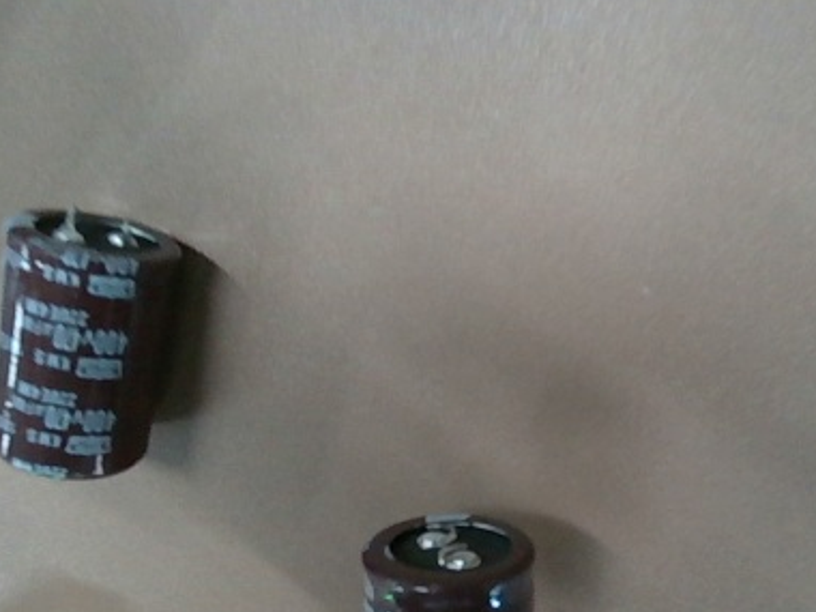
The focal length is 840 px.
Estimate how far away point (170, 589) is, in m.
0.20
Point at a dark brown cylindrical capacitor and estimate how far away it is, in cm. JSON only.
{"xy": [89, 280], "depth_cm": 14.7}
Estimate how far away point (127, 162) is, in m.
0.17
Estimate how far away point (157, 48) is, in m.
0.16
